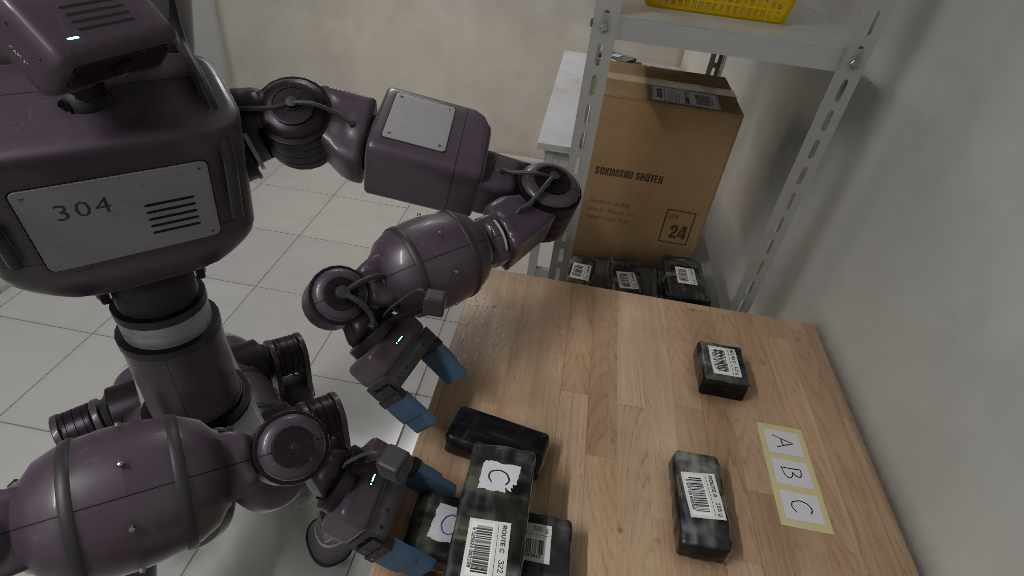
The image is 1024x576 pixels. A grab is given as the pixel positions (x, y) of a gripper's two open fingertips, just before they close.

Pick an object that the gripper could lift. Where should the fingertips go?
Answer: [[657, 491], [730, 512]]

